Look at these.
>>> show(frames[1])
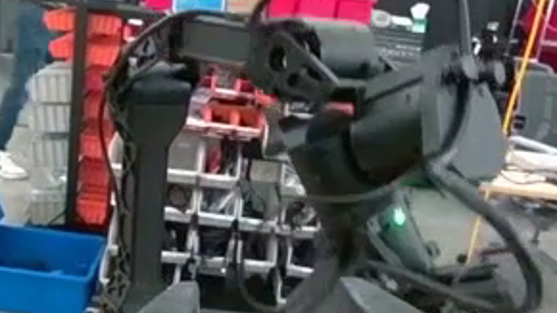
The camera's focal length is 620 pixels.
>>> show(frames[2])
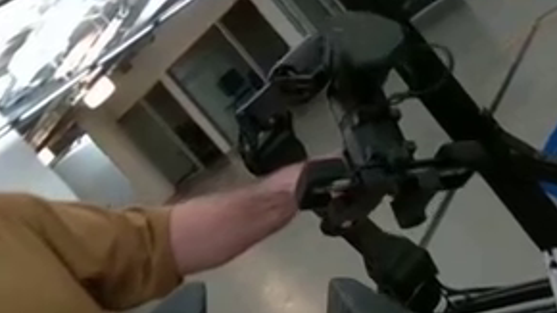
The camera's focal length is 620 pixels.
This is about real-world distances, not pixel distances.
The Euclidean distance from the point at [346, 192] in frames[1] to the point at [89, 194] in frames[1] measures 255 cm.
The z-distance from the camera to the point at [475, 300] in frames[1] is 37 cm.
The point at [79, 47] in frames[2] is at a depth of 534 cm.
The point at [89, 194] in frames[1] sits 278 cm from the camera.
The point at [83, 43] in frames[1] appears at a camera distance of 261 cm.
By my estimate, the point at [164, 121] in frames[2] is 559 cm from the camera.
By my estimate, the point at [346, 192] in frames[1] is 40 cm from the camera.
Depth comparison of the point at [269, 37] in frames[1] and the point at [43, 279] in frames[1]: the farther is the point at [43, 279] in frames[1].
